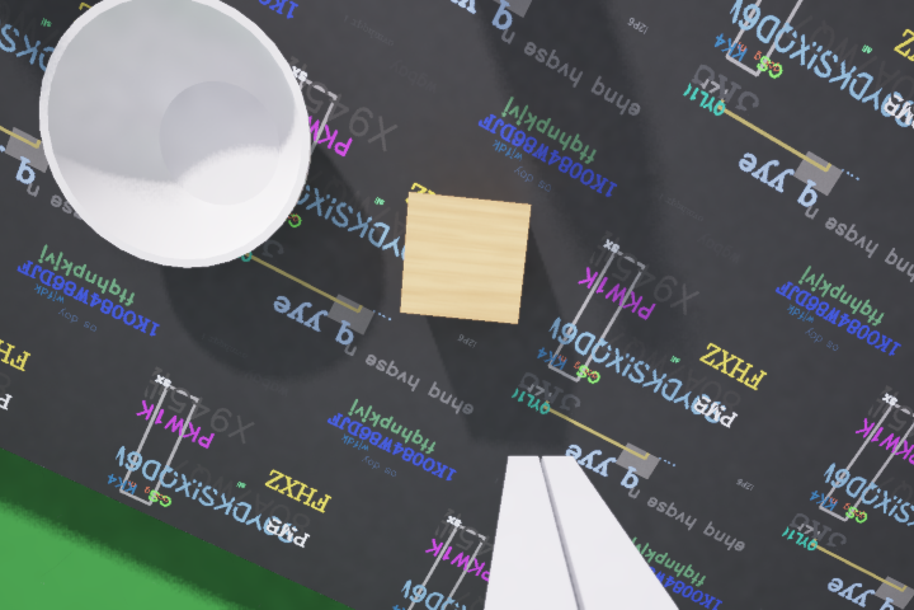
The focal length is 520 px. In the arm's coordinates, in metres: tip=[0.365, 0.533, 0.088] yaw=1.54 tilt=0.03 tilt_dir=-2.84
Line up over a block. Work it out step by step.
Block: pixel (463, 257)
Where the gripper would land: (510, 318)
Gap right in the picture ≈ -0.019 m
Gap up in the picture ≈ 0.031 m
Picture right, in the arm's axes = (cos(yaw), sin(yaw)) = (cos(1.54), sin(1.54)) = (0.031, 1.000)
Picture up, in the arm's axes = (-sin(yaw), cos(yaw)) = (-1.000, 0.031)
Move = gap right × picture right + gap up × picture up = -0.019 × (0.031, 1.000) + 0.031 × (-1.000, 0.031) = (-0.032, -0.018) m
New position = tip + move = (0.365, 0.533) + (-0.032, -0.018) = (0.333, 0.515) m
Length of the move = √((-0.032)² + (-0.018)²) = 0.037 m
Lined up before the move (within 0.02 m)? 0.037 ≥ 0.02, so no
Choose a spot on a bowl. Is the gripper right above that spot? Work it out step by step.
Bowl: pixel (174, 128)
Where the gripper would land: (510, 318)
Gap right in the picture ≈ -0.142 m
Gap up in the picture ≈ 0.081 m
Picture right, in the arm's axes = (cos(yaw), sin(yaw)) = (cos(1.54), sin(1.54)) = (0.031, 1.000)
Picture up, in the arm's axes = (-sin(yaw), cos(yaw)) = (-1.000, 0.031)
Move = gap right × picture right + gap up × picture up = -0.142 × (0.031, 1.000) + 0.081 × (-1.000, 0.031) = (-0.085, -0.139) m
New position = tip + move = (0.365, 0.533) + (-0.085, -0.139) = (0.280, 0.394) m
Length of the move = √((-0.085)² + (-0.139)²) = 0.163 m
Lined up (within 0.02 m)? 0.163 ≥ 0.02, so no
